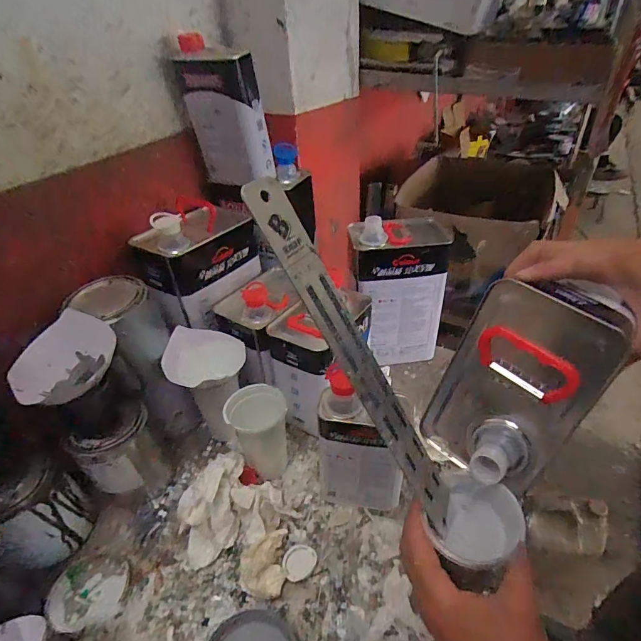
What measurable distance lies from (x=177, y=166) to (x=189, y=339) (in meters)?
0.27

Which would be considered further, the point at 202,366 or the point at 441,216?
the point at 441,216

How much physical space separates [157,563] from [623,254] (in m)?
0.63

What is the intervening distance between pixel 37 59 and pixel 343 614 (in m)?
0.73

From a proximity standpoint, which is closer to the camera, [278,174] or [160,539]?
[160,539]

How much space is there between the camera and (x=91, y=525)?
575 mm

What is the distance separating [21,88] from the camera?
0.50 meters

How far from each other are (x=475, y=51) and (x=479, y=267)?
0.45 m

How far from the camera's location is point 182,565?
523 mm

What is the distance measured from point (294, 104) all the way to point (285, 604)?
30.21 inches

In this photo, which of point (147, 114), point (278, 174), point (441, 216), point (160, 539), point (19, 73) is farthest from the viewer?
point (441, 216)

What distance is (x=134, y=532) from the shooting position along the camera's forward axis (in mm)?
566

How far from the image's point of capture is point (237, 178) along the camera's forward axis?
727 mm

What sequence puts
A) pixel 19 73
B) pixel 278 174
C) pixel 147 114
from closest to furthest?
pixel 19 73
pixel 147 114
pixel 278 174

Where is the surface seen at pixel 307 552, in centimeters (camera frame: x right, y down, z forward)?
(-1.5, 30.1, 50.6)

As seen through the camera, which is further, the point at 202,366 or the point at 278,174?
the point at 278,174

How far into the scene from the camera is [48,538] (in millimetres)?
518

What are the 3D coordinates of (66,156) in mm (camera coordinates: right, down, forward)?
(-311, -200, 546)

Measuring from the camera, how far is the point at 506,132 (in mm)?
2482

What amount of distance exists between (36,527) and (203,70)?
2.126ft

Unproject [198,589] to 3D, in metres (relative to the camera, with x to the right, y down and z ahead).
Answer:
(-0.152, 0.338, 0.497)

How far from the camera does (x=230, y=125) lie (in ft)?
2.19

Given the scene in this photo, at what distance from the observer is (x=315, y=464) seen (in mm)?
631
